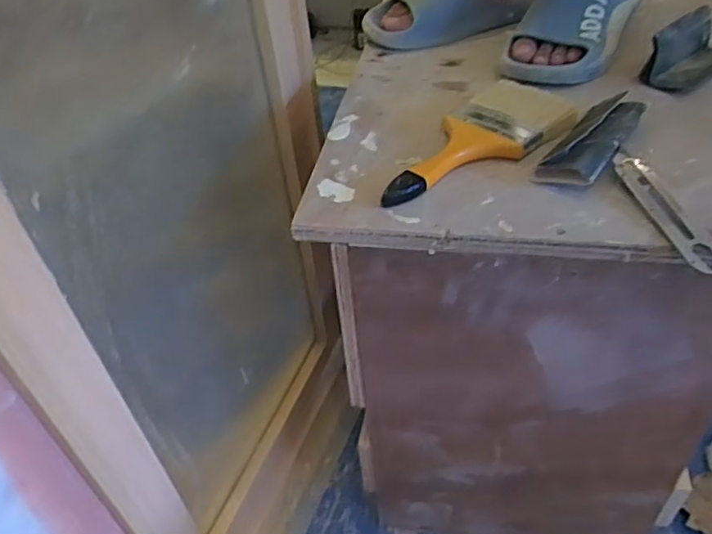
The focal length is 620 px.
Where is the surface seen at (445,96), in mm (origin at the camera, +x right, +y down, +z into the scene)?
(97, -186, 683)

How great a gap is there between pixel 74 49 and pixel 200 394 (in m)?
0.44

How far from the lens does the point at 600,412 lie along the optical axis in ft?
2.09

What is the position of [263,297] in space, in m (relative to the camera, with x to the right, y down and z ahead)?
(-0.132, 0.043, 0.881)

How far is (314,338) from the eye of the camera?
1022mm

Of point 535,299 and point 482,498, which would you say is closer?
point 535,299

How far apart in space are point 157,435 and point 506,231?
0.44 meters

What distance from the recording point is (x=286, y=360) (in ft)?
3.19

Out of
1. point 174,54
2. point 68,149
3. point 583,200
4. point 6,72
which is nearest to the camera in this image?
point 6,72

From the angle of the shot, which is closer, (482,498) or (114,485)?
(114,485)

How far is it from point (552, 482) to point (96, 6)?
69.9 centimetres

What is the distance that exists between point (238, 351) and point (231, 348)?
15 millimetres

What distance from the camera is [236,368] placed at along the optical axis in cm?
83.6

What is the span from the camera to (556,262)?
0.52m

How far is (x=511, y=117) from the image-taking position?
0.62m

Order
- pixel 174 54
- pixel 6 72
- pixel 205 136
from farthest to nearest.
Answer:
pixel 205 136 → pixel 174 54 → pixel 6 72

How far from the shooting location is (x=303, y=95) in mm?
797

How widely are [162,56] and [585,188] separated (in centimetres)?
40.2

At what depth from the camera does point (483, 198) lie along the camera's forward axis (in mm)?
550

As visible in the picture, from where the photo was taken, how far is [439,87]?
2.308 ft

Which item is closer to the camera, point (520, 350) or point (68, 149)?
point (68, 149)

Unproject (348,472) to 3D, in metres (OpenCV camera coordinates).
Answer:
(-0.013, 0.333, 1.004)

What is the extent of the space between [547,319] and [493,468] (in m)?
0.28
